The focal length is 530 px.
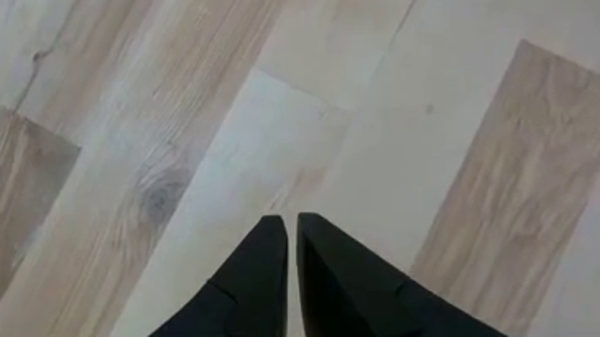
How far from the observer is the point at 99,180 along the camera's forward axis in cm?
20.0

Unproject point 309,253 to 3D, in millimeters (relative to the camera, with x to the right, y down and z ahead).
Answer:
(1, 14, 90)

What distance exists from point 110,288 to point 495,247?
144 millimetres

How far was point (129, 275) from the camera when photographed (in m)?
0.198

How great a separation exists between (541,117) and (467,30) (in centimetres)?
4.3

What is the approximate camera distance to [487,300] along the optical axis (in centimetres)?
20.3

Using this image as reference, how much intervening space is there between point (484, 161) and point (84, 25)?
0.165m

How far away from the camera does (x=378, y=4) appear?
21.1 centimetres

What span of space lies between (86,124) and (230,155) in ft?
0.193

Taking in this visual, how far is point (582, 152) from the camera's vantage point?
209mm

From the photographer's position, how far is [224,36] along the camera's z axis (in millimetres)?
207

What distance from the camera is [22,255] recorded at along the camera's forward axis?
0.196 m

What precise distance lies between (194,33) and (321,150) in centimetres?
6.8

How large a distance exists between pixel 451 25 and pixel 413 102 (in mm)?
34

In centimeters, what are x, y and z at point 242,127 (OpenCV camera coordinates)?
(-2.3, -1.6, 20.4)

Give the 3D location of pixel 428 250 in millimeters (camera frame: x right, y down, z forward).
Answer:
(46, 30, 204)

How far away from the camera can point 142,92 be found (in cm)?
20.3

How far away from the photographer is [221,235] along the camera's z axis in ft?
0.658
